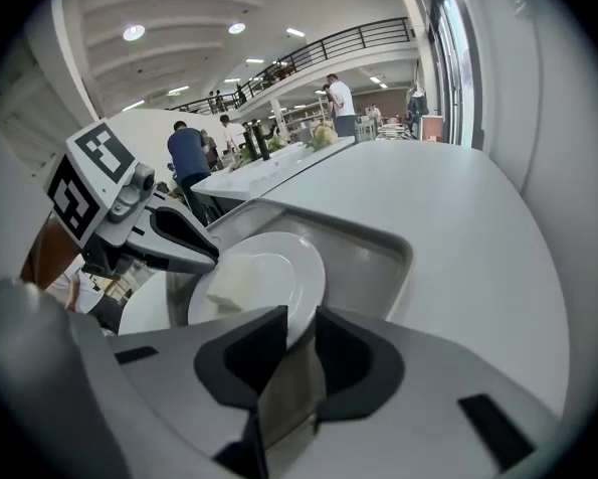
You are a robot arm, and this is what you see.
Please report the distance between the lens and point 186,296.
~16.5 cm

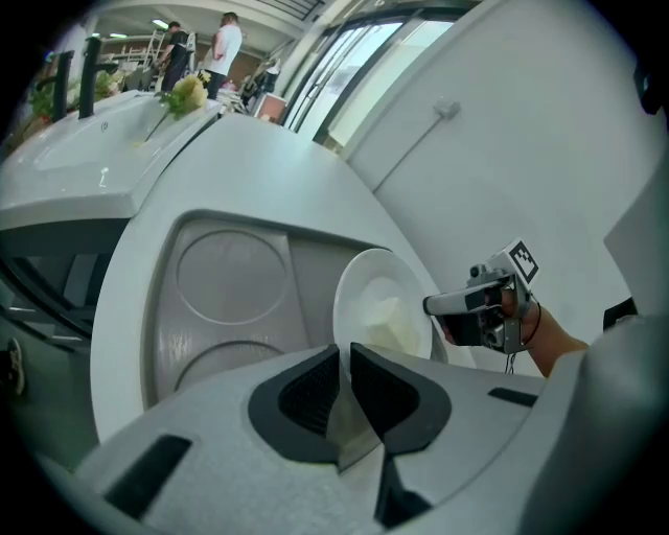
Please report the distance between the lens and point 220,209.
~16.6 cm

